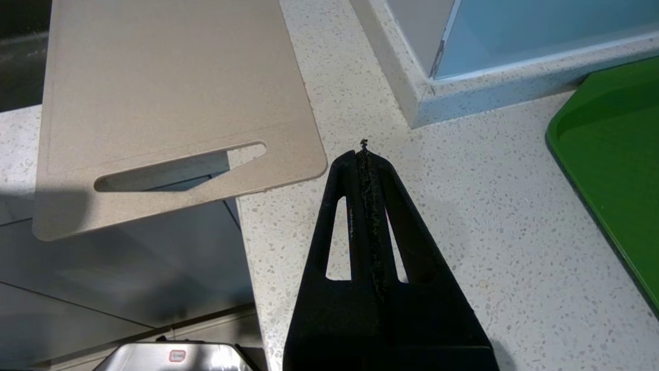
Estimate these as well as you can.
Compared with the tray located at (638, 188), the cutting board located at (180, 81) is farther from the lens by 5.3cm.
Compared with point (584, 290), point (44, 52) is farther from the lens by 39.1cm.
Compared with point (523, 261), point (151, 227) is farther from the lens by 14.9cm.
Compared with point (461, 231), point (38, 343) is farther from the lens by 48.0cm.
